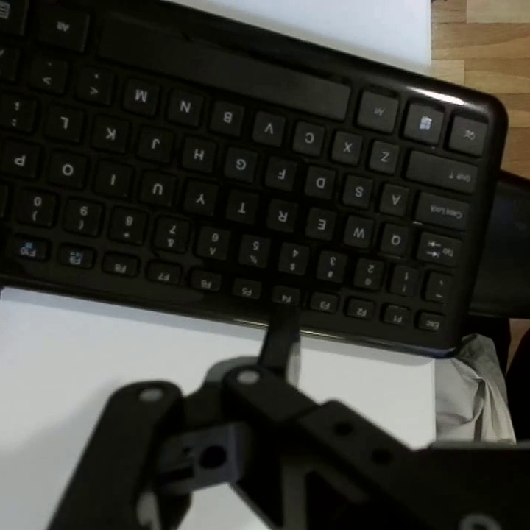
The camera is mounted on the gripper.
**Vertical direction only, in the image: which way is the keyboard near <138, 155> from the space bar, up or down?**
down

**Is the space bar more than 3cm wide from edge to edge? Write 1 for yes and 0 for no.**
0

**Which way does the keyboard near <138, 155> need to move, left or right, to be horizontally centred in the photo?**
right

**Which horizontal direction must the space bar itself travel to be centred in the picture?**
right

